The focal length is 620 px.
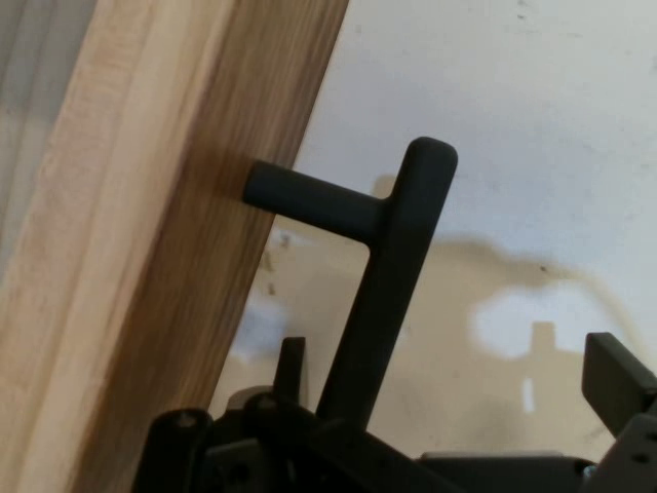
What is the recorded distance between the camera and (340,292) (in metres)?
0.245

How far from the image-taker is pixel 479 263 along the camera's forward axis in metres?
0.240

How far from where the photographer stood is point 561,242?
0.775ft

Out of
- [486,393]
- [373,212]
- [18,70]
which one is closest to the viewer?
[373,212]

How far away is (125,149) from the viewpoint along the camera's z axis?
0.121 meters

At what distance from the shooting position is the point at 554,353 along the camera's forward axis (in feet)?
0.768

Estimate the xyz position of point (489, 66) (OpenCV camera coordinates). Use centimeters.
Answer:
(6.2, -7.0, 24.4)

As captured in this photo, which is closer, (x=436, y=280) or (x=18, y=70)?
(x=436, y=280)

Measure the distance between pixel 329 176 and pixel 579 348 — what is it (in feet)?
0.379

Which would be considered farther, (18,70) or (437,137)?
(18,70)

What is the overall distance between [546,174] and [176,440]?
17.8 cm

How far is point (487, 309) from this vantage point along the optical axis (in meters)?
0.238

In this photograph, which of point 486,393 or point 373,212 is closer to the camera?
point 373,212

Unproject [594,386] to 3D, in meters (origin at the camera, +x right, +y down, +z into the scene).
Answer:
(0.071, 0.038, 0.168)

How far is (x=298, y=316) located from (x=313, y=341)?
0.011 m

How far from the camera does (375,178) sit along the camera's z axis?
0.246 m

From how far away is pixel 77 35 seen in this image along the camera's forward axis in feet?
0.877

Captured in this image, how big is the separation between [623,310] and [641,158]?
2.25 inches

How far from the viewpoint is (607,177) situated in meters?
0.236

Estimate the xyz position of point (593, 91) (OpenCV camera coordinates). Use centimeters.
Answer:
(10.1, -5.9, 23.8)

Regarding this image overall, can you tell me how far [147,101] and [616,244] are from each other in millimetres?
184

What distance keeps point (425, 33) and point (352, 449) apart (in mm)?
188

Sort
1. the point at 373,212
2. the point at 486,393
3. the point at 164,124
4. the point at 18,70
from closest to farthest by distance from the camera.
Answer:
the point at 164,124 < the point at 373,212 < the point at 486,393 < the point at 18,70
